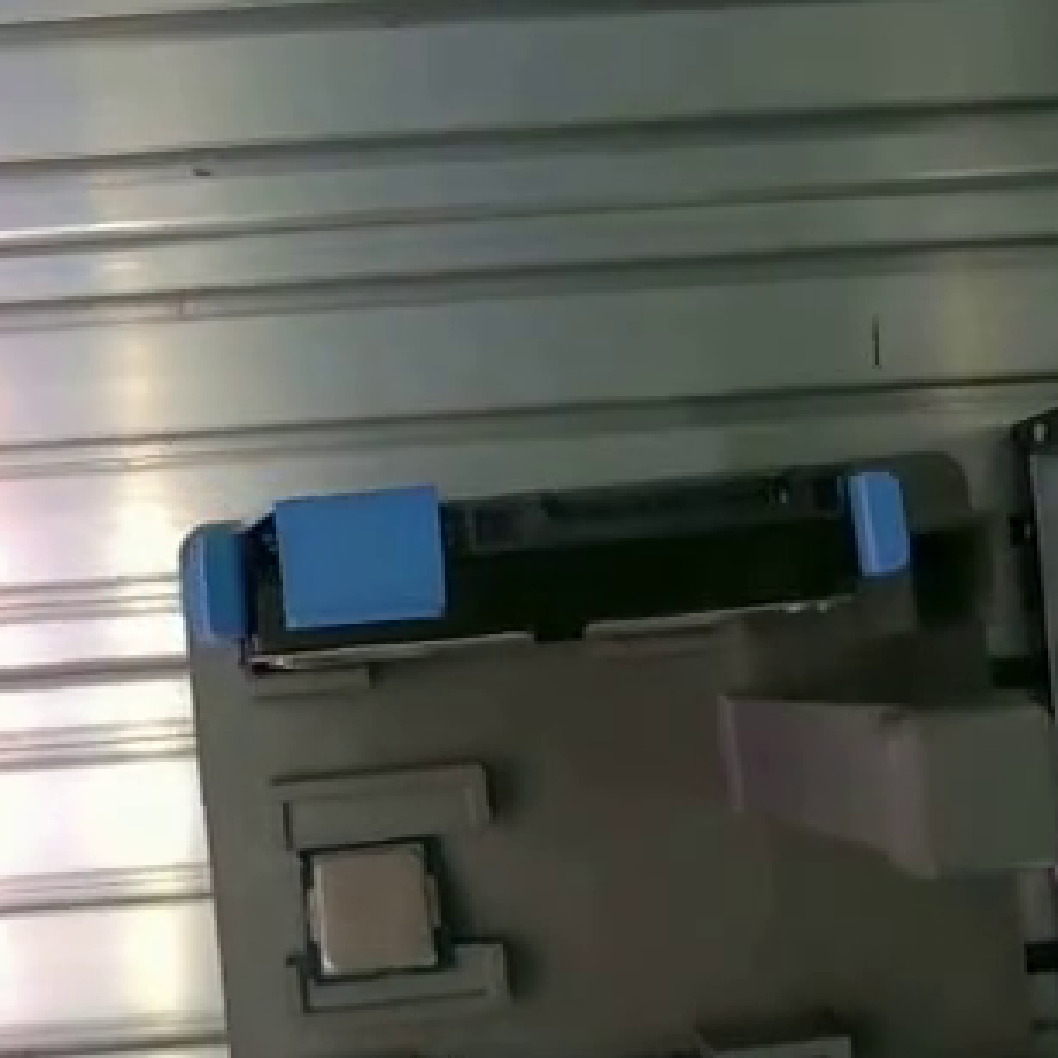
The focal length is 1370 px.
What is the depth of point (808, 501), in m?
0.23
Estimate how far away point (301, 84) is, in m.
0.38
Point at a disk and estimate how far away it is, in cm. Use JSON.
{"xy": [553, 549], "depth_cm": 22.4}
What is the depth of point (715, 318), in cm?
38.2
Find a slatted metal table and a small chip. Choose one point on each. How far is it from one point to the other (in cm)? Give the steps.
Slatted metal table: at (329, 174), depth ≈ 38.2 cm
Small chip: at (370, 911), depth ≈ 35.7 cm
Offset across the image ≈ 20.1 cm
Depth offset = 38.2 - 35.7 = 2.5 cm
Total distance = √(offset across the image² + depth offset²) = √(20.1² + 2.5²) = 20.3 cm
